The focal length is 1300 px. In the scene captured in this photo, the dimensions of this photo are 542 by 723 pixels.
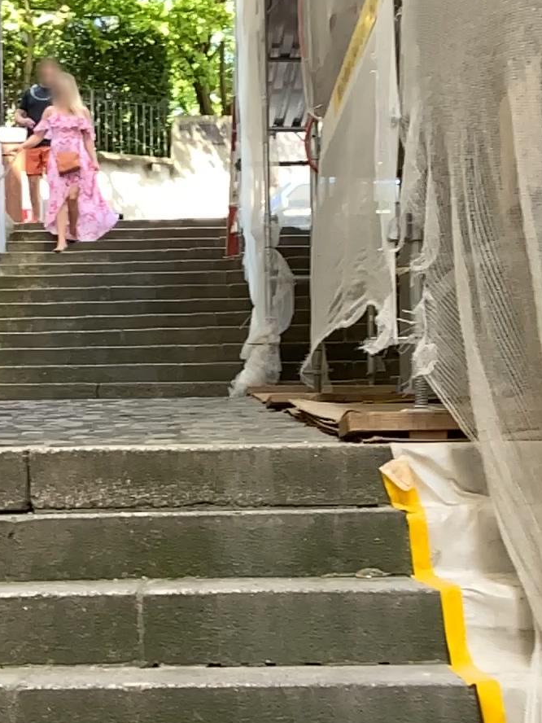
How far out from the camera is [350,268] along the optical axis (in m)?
4.64

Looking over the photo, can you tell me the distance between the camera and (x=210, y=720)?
253 centimetres

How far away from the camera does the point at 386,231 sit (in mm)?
4182

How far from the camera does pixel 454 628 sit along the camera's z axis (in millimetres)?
2772

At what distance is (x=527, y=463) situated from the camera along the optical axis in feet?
8.90

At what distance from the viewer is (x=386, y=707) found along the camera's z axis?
8.35ft

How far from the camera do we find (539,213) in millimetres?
2503

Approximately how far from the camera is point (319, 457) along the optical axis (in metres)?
3.55

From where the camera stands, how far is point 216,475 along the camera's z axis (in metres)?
3.41
